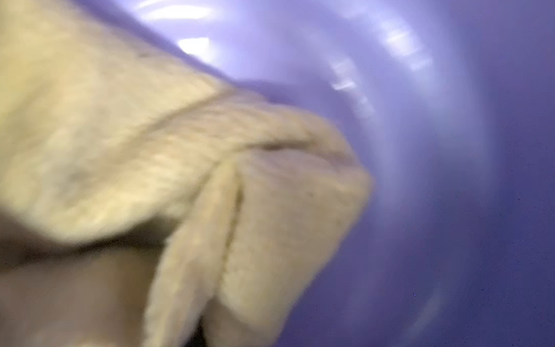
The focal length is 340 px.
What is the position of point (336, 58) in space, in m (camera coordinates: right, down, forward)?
(0.016, -0.031, 0.097)

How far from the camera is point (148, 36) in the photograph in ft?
0.266

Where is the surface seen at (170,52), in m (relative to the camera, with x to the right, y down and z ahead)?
(-0.028, -0.030, 0.083)

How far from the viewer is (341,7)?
3.61 inches

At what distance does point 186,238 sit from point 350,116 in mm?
57

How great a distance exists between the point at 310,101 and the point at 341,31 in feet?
0.066

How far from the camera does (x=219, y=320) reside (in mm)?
79

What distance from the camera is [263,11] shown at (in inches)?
3.49

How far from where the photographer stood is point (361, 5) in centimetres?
9.2

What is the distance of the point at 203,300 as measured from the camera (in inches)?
3.14

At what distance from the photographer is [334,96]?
10.0 cm

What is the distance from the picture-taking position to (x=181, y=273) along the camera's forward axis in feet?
0.253

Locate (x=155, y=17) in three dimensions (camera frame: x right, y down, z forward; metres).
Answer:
(-0.032, -0.038, 0.081)

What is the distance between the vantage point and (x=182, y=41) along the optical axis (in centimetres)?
8.4
